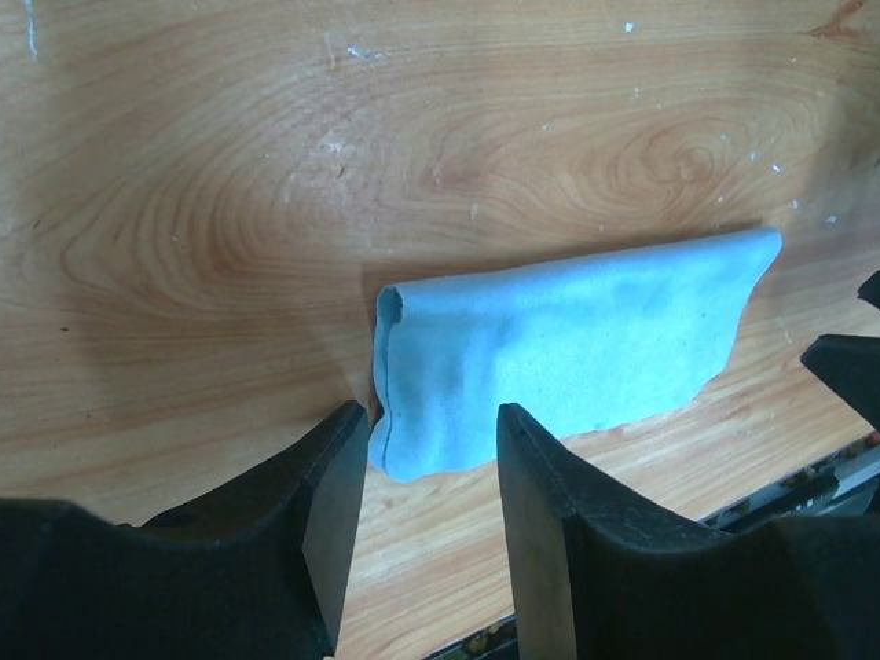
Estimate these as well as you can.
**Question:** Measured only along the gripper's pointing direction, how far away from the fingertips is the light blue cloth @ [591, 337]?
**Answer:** 0.033 meters in the pointing direction.

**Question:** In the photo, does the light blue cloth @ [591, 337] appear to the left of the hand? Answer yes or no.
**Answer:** No

